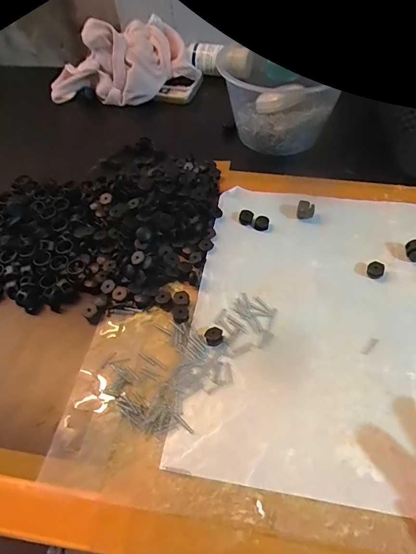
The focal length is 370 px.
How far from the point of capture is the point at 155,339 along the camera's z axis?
0.967ft

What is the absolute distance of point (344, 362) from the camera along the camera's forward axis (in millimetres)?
275

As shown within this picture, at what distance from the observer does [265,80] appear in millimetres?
532

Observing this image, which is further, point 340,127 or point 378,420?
point 340,127

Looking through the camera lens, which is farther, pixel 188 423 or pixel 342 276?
pixel 342 276

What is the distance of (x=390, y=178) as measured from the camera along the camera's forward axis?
1.324 feet

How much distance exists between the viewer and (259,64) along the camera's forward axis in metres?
0.520

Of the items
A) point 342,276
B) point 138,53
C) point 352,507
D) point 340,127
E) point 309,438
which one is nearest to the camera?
point 352,507

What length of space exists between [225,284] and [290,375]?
9.4cm

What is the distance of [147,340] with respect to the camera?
0.296 m

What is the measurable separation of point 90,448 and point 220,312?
136mm

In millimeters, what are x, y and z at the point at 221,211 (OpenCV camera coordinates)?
(14, -65, 365)

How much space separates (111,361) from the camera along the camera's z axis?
0.287m

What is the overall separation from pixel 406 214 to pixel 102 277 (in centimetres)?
29.2

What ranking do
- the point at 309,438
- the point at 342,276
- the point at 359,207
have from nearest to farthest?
the point at 309,438 → the point at 342,276 → the point at 359,207

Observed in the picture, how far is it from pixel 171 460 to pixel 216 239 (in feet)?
0.628

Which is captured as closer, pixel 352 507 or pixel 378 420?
pixel 352 507

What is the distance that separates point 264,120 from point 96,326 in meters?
0.290

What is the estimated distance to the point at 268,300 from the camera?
1.014ft

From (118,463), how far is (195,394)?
0.221 feet

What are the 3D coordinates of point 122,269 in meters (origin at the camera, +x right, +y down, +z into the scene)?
(-0.075, -0.007, 0.323)

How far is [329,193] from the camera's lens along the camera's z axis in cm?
38.8

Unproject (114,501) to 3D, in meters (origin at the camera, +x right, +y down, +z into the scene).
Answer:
(-0.058, 0.139, 0.230)
